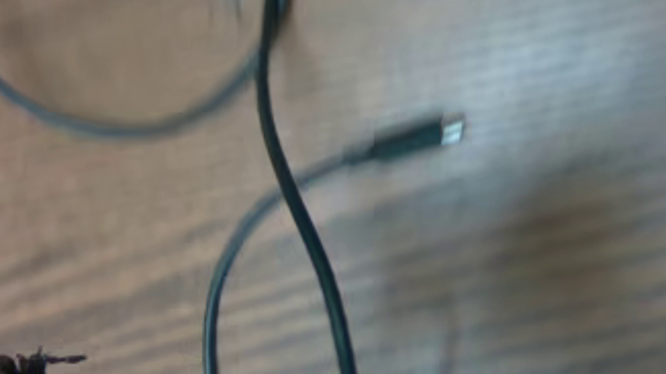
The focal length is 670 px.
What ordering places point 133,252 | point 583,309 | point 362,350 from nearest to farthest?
point 583,309, point 362,350, point 133,252

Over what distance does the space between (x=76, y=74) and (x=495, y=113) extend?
0.16 metres

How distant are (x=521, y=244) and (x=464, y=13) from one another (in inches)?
3.01

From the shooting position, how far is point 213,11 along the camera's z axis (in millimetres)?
238

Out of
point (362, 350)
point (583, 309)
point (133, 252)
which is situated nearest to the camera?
point (583, 309)

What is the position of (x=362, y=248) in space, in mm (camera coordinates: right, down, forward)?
(10, 20, 226)

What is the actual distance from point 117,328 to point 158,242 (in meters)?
0.04

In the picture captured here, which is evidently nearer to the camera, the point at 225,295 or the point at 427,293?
the point at 427,293

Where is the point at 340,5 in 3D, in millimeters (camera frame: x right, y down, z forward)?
(3, -62, 223)

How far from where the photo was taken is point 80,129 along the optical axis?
0.26m

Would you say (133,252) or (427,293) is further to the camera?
(133,252)

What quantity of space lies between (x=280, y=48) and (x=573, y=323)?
133mm

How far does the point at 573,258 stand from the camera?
20.5 cm

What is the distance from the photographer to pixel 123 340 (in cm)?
25.6

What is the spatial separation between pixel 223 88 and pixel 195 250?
0.06 m

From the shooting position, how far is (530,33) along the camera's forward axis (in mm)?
205

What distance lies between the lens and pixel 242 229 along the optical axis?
0.24 m

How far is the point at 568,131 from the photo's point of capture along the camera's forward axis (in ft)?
0.67

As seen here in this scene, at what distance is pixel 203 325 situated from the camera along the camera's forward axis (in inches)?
9.66

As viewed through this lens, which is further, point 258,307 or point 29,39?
point 29,39

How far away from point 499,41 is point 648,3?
46mm

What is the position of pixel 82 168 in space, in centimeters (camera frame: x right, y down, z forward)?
(-9.5, -0.7, 25.8)

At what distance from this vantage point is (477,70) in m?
0.21
